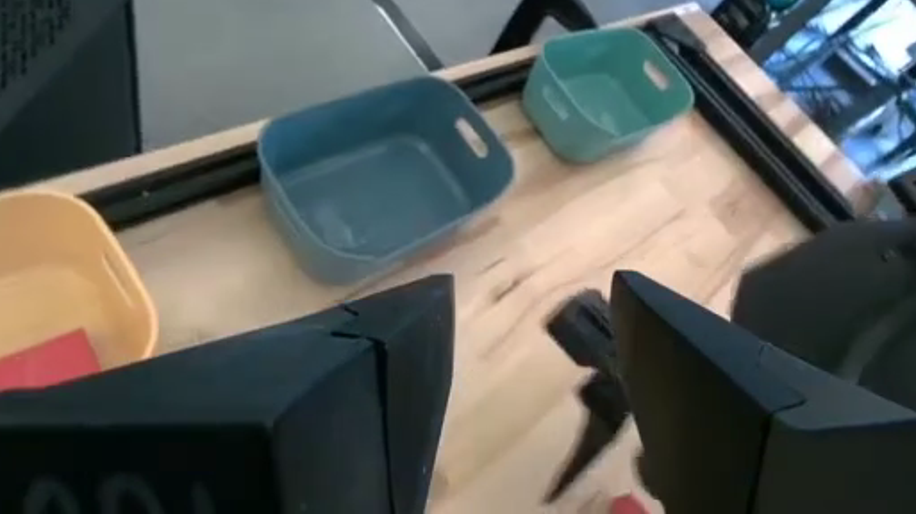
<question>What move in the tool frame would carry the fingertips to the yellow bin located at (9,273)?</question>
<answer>The gripper should go 24.3 cm left, 7.6 cm down and 15.7 cm forward.</answer>
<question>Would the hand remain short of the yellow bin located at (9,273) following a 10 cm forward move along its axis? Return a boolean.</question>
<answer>True</answer>
